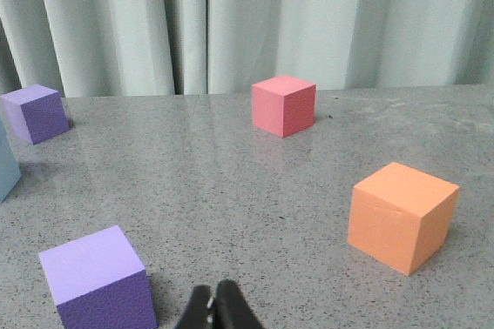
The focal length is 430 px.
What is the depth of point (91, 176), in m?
0.522
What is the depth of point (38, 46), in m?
0.751
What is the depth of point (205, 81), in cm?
73.5
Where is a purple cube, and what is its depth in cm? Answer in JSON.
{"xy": [34, 109], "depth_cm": 58.8}
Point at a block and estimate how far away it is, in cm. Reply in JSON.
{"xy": [402, 206], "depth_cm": 33.2}
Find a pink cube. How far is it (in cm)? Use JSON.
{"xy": [283, 99], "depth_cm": 54.9}
